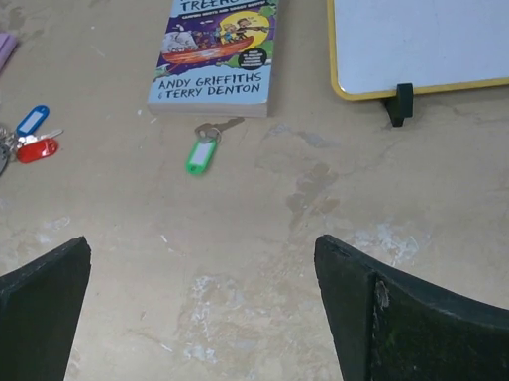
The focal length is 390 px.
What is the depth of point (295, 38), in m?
0.447
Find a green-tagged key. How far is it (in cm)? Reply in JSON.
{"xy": [201, 153], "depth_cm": 40.2}
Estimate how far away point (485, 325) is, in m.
0.063
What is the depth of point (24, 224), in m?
0.410
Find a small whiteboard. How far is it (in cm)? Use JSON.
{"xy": [420, 20], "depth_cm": 35.2}
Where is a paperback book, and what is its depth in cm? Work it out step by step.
Location: (221, 39)
Endpoints: (164, 33), (275, 44)
Span in pixels = sqrt((275 - 164)**2 + (44 - 33)**2) = 112 px
Physical span ~ 13.3 cm
Depth = focal length * physical span / span in pixels = 390 * 13.3 / 112 = 46.3 cm
